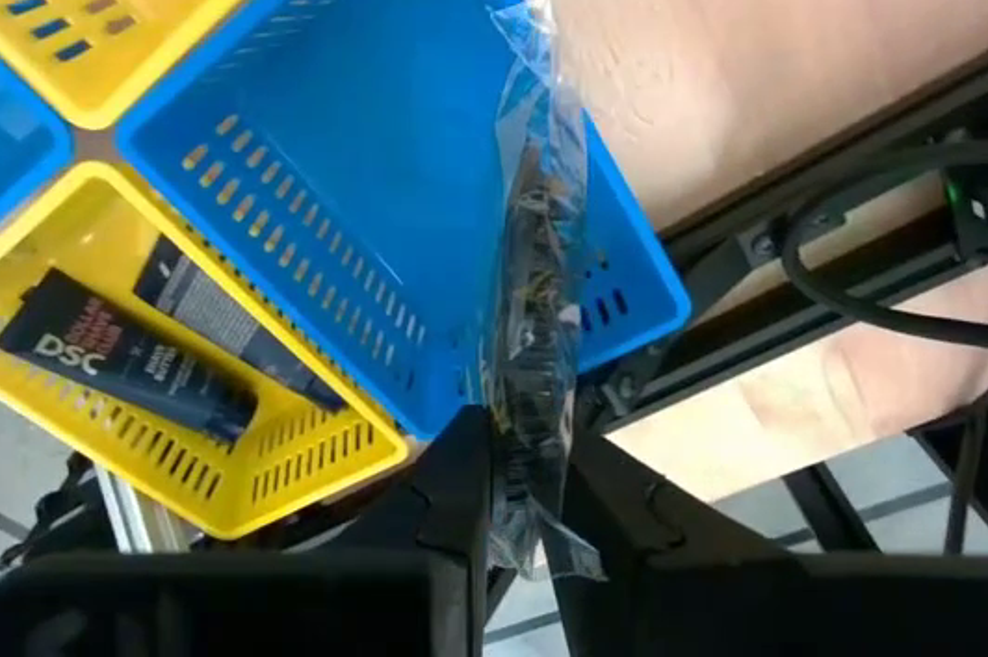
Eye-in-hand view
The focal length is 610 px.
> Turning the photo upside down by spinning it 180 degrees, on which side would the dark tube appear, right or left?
right
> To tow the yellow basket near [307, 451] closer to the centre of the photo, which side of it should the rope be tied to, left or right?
right
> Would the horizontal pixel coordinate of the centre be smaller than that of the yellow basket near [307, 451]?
no
